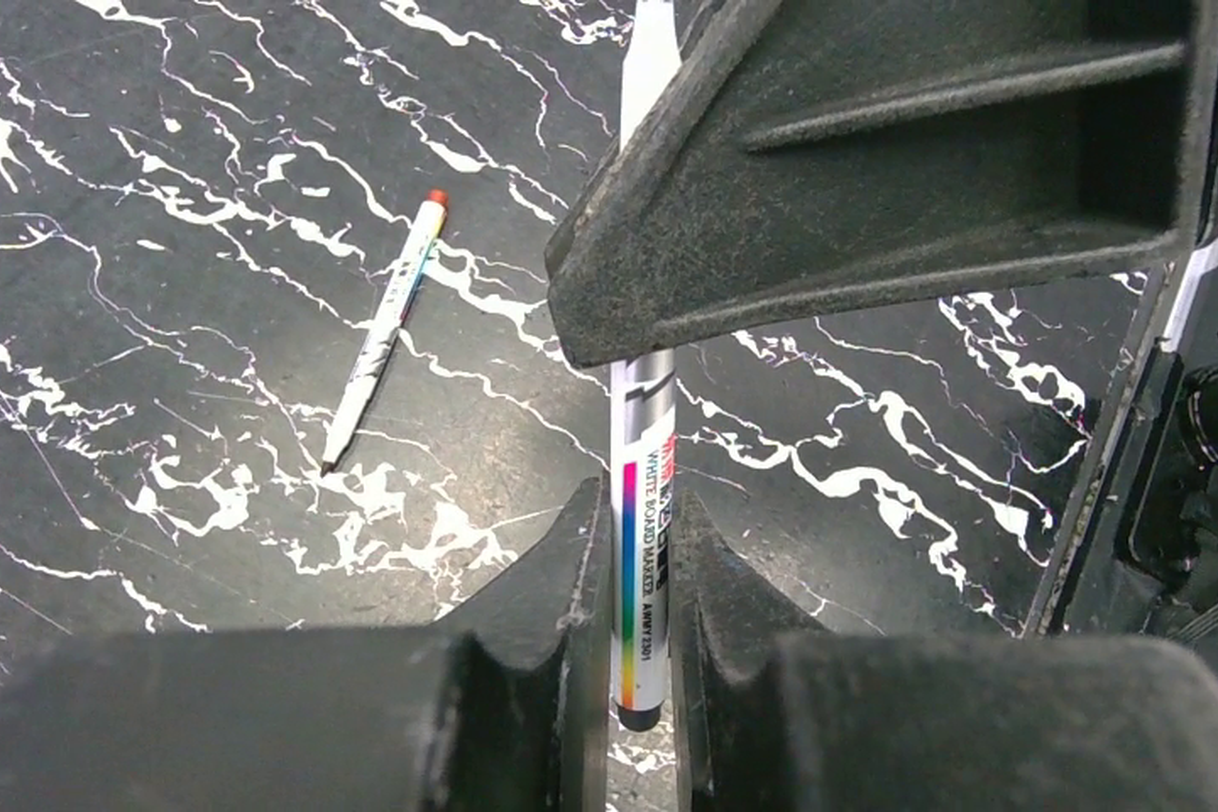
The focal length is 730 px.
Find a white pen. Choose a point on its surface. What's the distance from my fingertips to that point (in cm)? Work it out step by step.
Where the fingertips would meet: pixel (641, 505), depth ≈ 14.9 cm
White pen: pixel (388, 320), depth ≈ 30.6 cm
Forward = object depth − fingertip depth = 30.6 − 14.9 = 15.7 cm
Right of the fingertips ≈ -10.8 cm
Down from the fingertips ≈ -5.7 cm
Total distance = √(forward² + right² + down²) = √(15.7² + (-10.8)² + (-5.7)²) = 19.9 cm
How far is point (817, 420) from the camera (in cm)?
34.0
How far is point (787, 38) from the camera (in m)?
0.086
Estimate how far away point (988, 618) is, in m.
0.329
